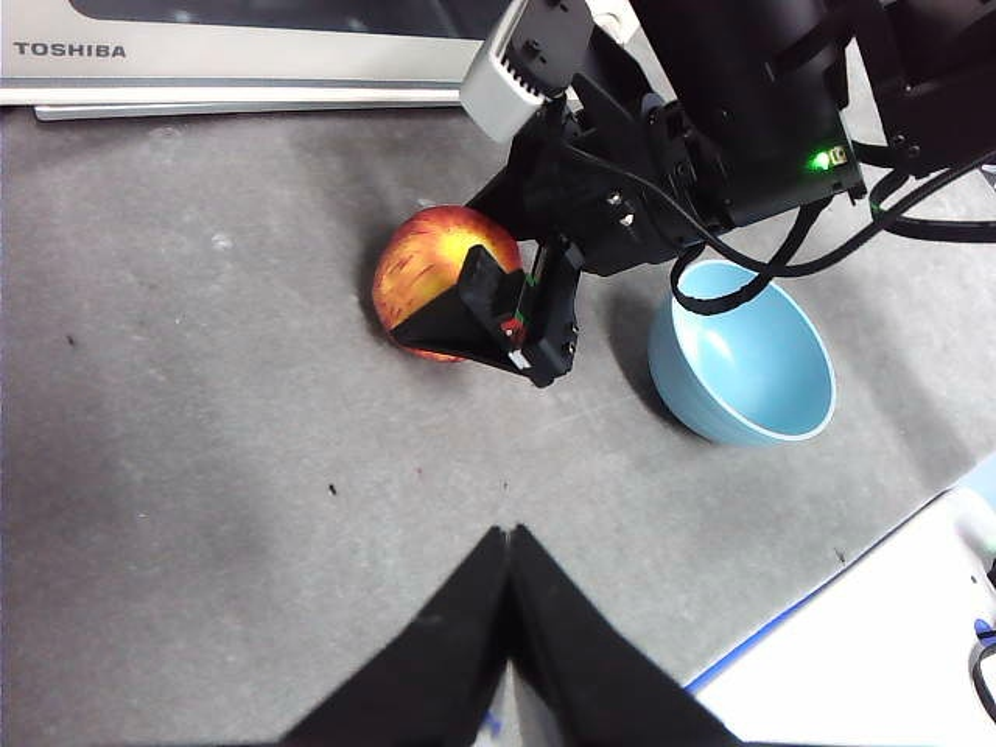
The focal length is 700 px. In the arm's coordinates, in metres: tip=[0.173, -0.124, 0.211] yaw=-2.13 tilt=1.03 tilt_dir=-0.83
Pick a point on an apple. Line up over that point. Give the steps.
Apple: pixel (420, 265)
Going straight down, the gripper lands at: (301, 727)
Error right in the picture ≈ 0.010 m
Error up in the picture ≈ 0.182 m
Picture right, in the arm's axes = (cos(yaw), sin(yaw)) = (cos(-2.13), sin(-2.13)) = (-0.531, -0.848)
Picture up, in the arm's axes = (-sin(yaw), cos(yaw)) = (0.848, -0.531)
Move = error right × picture right + error up × picture up = 0.010 × (-0.531, -0.848) + 0.182 × (0.848, -0.531) = (0.149, -0.105) m
New position = tip + move = (0.173, -0.124) + (0.149, -0.105) = (0.322, -0.229) m
Distance to move = √(0.149² + (-0.105)²) = 0.182 m
Lined up before moving (within 0.02 m)? 0.182 ≥ 0.02, so no
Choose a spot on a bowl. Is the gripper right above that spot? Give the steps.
Bowl: pixel (744, 374)
Going straight down, the gripper lands at: (301, 727)
Error right in the picture ≈ 0.251 m
Error up in the picture ≈ 0.224 m
Picture right, in the arm's axes = (cos(yaw), sin(yaw)) = (cos(-2.13), sin(-2.13)) = (-0.531, -0.848)
Picture up, in the arm's axes = (-sin(yaw), cos(yaw)) = (0.848, -0.531)
Move = error right × picture right + error up × picture up = 0.251 × (-0.531, -0.848) + 0.224 × (0.848, -0.531) = (0.057, -0.332) m
New position = tip + move = (0.173, -0.124) + (0.057, -0.332) = (0.230, -0.456) m
Distance to move = √(0.057² + (-0.332)²) = 0.337 m
Lined up (within 0.02 m)? 0.337 ≥ 0.02, so no
